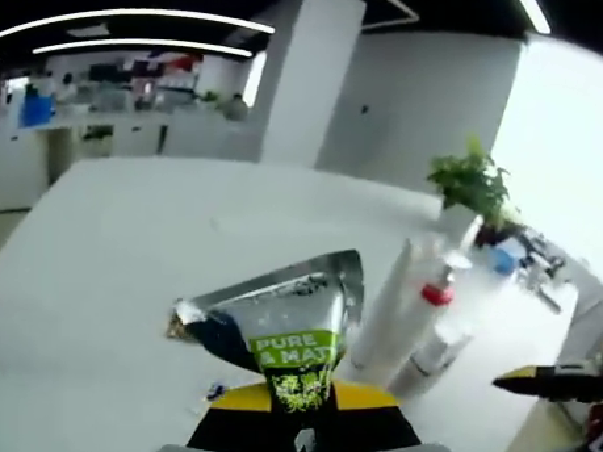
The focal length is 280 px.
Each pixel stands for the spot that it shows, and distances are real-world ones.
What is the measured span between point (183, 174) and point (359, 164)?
2666 millimetres

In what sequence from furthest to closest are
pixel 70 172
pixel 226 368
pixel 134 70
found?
pixel 134 70, pixel 70 172, pixel 226 368

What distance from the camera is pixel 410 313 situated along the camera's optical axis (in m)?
0.249

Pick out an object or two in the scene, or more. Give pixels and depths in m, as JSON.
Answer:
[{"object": "silvery foil sachet", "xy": [280, 314], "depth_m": 0.117}, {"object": "green potted plant", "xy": [474, 183], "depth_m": 0.873}, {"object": "round white table", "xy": [96, 321], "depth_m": 0.248}]

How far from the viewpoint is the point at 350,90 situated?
3.134m

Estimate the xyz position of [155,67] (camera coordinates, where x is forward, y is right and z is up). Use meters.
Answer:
(3.569, -2.309, 2.682)

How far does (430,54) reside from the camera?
231.1 cm

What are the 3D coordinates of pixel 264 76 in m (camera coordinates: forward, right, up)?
(2.650, -0.371, 1.600)

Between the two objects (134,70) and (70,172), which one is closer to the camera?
(70,172)

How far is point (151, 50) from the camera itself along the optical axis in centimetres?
336.7

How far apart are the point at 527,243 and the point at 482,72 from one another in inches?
74.54

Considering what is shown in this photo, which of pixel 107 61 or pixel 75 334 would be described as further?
pixel 107 61

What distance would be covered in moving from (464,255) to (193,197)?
0.822 metres

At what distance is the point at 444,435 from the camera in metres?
0.217

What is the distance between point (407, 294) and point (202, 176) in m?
0.730

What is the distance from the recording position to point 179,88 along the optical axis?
151.25 inches

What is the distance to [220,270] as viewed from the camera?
408 mm

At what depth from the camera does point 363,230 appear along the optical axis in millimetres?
718
